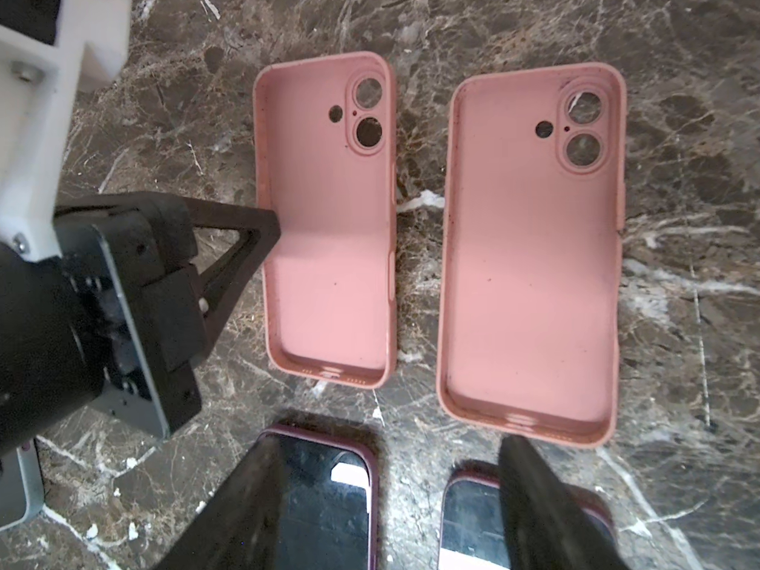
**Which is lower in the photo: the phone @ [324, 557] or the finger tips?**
the phone @ [324, 557]

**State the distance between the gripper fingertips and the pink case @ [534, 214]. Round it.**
5 inches

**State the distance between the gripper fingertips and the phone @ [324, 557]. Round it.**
6 inches

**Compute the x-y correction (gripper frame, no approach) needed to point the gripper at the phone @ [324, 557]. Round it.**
1 inch to the left, 6 inches down

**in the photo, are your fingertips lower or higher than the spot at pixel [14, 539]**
higher

